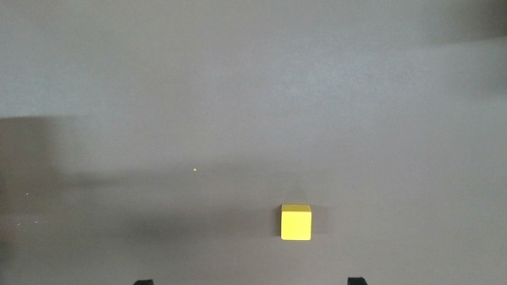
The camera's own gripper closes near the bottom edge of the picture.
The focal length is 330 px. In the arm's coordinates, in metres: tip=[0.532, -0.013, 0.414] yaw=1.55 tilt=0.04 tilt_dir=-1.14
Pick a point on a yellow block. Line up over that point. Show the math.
Yellow block: at (296, 222)
Going straight down, the gripper lands at: (273, 168)
Error right in the picture ≈ 0.039 m
Error up in the picture ≈ -0.083 m
Picture right, in the arm's axes = (cos(yaw), sin(yaw)) = (cos(1.55), sin(1.55)) = (0.021, 1.000)
Picture up, in the arm's axes = (-sin(yaw), cos(yaw)) = (-1.000, 0.021)
Move = error right × picture right + error up × picture up = 0.039 × (0.021, 1.000) + (-0.083) × (-1.000, 0.021) = (0.084, 0.037) m
Target = tip + move = (0.532, -0.013) + (0.084, 0.037) = (0.616, 0.024) m
Length of the move = √(0.084² + 0.037²) = 0.092 m
Lined up before moving (within 0.02 m)? 0.092 ≥ 0.02, so no
